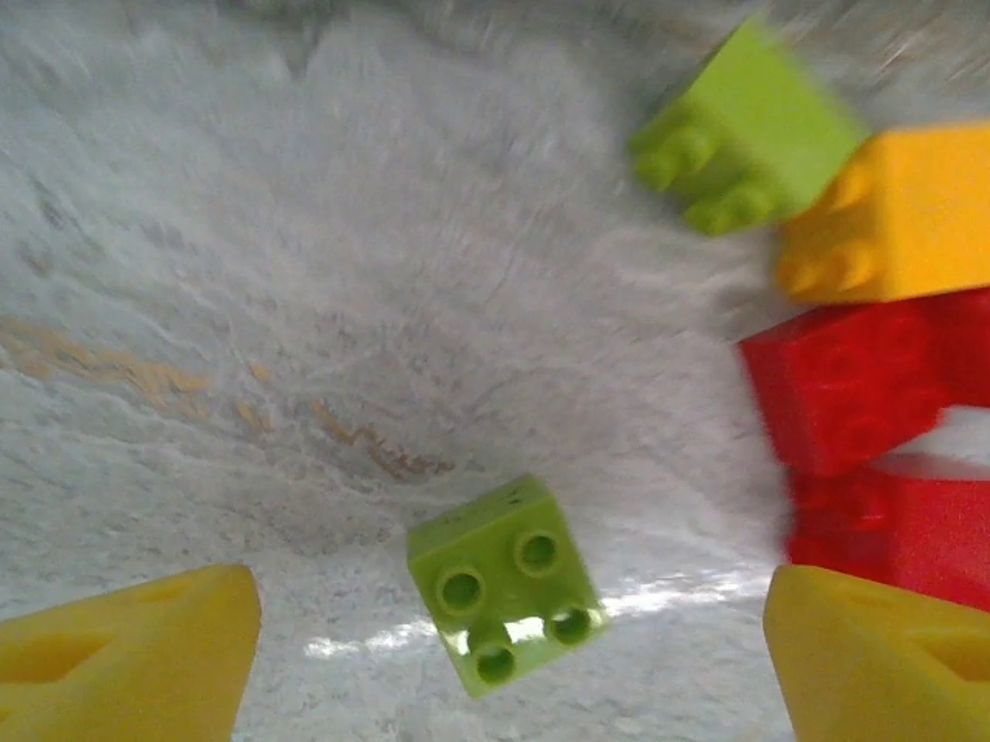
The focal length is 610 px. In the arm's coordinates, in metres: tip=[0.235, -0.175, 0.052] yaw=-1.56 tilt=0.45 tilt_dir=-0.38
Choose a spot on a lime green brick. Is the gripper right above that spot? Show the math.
Lime green brick: pixel (503, 580)
Spot straight below the gripper: (488, 548)
Offset right in the picture ≈ 0.003 m
Offset up in the picture ≈ -0.006 m
Picture right, in the arm's axes = (cos(yaw), sin(yaw)) = (cos(-1.56), sin(-1.56)) = (0.011, -1.000)
Picture up, in the arm's axes = (-sin(yaw), cos(yaw)) = (1.000, 0.011)
Move = offset right · picture right + offset up · picture up = 0.003 · (0.011, -1.000) + (-0.006) · (1.000, 0.011) = (-0.006, -0.003) m
Target = tip + move = (0.235, -0.175) + (-0.006, -0.003) = (0.229, -0.178) m
Length of the move = √((-0.006)² + (-0.003)²) = 0.007 m
Lined up (within 0.02 m)? 0.007 < 0.02, so yes
